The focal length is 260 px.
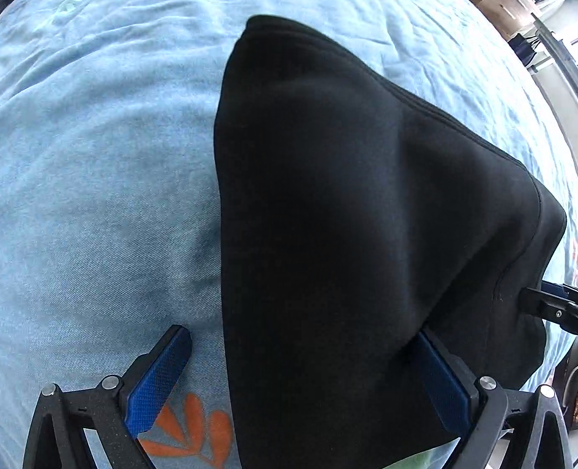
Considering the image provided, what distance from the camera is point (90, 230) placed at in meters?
0.101

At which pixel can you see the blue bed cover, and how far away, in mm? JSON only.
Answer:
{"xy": [86, 161], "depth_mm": 105}

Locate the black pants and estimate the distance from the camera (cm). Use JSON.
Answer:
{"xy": [336, 232], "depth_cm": 9.3}

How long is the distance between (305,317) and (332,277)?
0.059ft

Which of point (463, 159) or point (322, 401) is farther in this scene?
point (463, 159)

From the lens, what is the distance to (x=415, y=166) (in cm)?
12.3

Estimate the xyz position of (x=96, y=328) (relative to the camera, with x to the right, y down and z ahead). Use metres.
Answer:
(-0.096, 0.044, 0.094)

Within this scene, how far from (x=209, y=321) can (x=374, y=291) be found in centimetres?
7.6

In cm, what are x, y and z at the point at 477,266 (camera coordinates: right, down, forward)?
(11.8, 1.7, 12.7)

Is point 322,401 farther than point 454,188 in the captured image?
No

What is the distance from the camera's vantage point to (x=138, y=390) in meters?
0.059

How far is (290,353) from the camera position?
89mm

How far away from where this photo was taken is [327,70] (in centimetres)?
10.1

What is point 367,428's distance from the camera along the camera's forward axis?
92 mm

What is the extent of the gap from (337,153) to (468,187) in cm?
9.2

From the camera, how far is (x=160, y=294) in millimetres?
107

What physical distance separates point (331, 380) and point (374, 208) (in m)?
0.071

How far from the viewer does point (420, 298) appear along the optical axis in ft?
0.367
